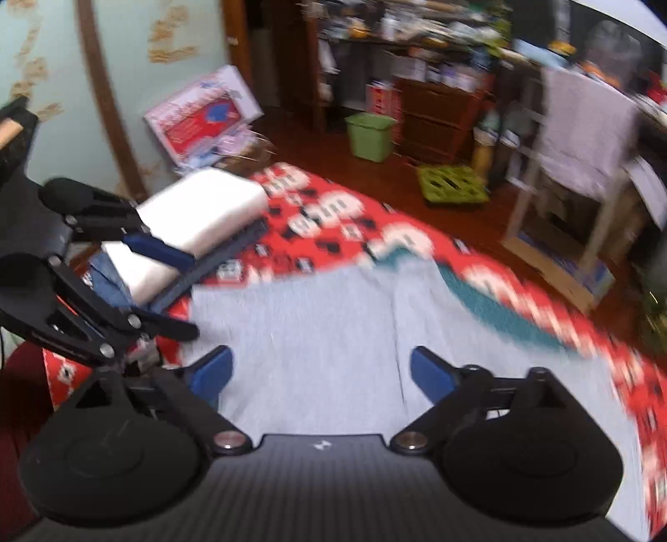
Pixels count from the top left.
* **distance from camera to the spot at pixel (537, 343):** 27.7 cm
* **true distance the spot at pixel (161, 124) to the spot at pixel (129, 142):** 20.0 cm
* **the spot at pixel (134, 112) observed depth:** 114.2 cm
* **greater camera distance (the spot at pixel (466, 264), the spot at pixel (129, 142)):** the spot at pixel (129, 142)
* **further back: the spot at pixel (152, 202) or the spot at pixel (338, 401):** the spot at pixel (152, 202)
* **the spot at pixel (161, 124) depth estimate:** 118.4 cm
